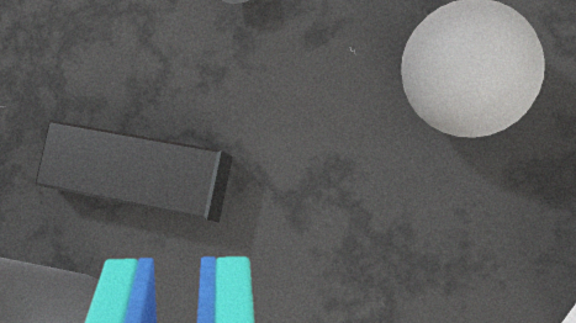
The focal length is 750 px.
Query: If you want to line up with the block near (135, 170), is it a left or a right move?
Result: Left
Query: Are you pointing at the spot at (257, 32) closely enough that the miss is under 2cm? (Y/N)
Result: N
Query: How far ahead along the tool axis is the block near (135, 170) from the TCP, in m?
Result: About 0.114m
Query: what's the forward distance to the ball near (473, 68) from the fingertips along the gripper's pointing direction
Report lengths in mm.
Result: About 78mm
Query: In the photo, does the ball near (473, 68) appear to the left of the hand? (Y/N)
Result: N
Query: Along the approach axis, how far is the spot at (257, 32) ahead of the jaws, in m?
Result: About 0.140m
